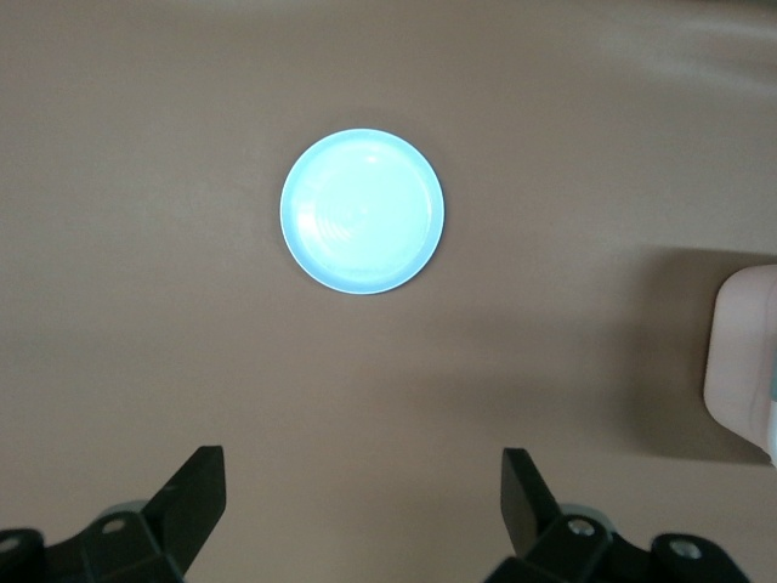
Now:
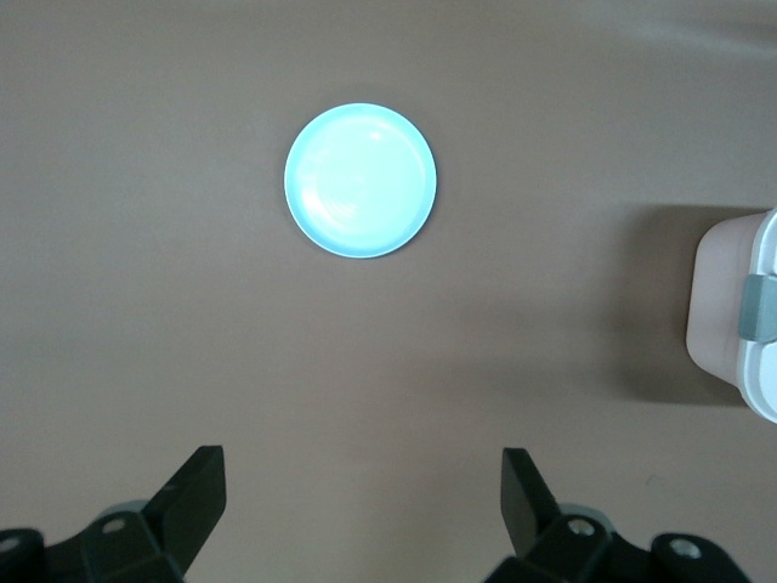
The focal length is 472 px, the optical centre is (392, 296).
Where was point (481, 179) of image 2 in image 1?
[491, 214]
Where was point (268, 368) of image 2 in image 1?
[254, 409]
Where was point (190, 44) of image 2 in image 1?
[184, 58]
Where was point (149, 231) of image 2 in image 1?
[130, 256]
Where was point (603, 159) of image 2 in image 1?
[620, 198]
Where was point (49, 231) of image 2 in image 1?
[19, 252]
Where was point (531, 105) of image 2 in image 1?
[546, 138]
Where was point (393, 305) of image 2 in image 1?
[393, 345]
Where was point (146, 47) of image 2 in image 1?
[137, 60]
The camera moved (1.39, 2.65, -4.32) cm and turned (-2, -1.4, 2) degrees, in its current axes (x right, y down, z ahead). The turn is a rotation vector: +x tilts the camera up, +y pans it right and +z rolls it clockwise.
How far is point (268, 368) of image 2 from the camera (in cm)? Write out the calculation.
Same point in image 1: (254, 409)
Lens distortion: small
With the camera's turn undone = (254, 409) rotated by (2, 1.4, -2) degrees = (271, 395)
Disparity in y = 395 − 368 = 27 px
Pixels from centre = 395 − 296 = 99 px
Depth = (focal length × move down − pixels from centre × move ahead) ÷ disparity = (472 × 2.65 − 99 × (-4.32)) ÷ 27 = (1250.8 − (-427.68)) ÷ 27 = 1678.48 ÷ 27 = 62.2 cm
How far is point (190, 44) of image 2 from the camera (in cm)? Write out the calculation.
Same point in image 1: (184, 58)
Lens distortion: small
With the camera's turn undone = (184, 58) rotated by (2, 1.4, -2) degrees = (186, 47)
Disparity in x = 186 − 190 = -4 px, too small to triangulate
Depth by eye ≈ 57.3 cm
